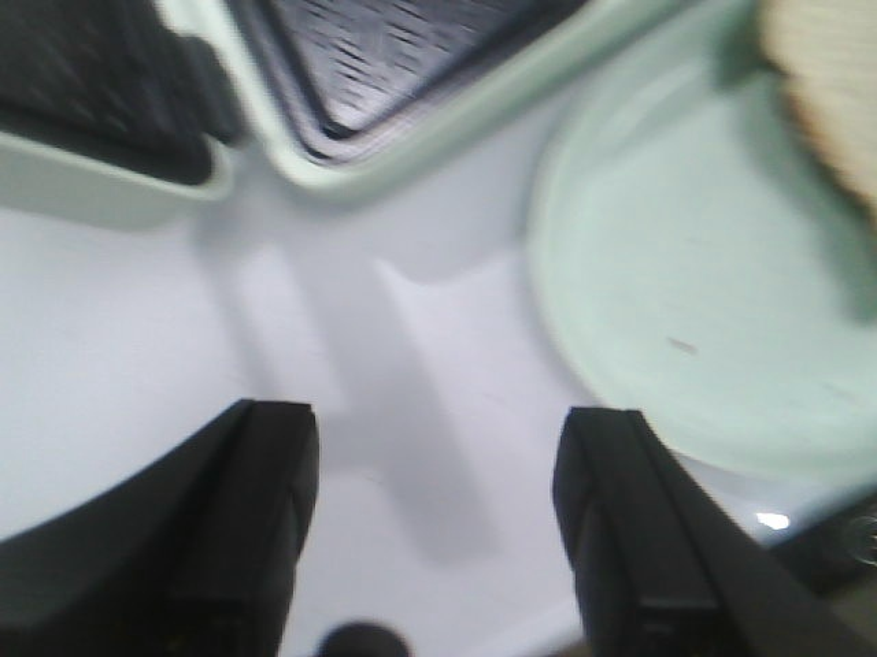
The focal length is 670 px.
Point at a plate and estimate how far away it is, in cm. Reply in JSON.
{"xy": [705, 266], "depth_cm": 26.2}
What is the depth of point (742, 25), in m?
0.266
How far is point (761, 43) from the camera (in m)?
0.242
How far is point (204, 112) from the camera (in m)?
0.244
